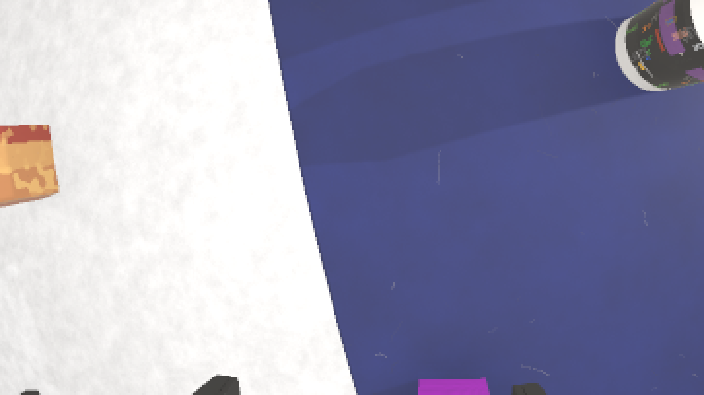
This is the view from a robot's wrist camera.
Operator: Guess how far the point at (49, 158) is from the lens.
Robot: 1.155 m.
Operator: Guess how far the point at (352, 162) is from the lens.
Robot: 0.248 m.
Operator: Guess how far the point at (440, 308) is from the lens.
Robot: 0.248 m.
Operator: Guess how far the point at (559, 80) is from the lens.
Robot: 0.224 m.
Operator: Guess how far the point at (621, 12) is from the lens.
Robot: 0.212 m.
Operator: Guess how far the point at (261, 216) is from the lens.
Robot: 1.078 m.
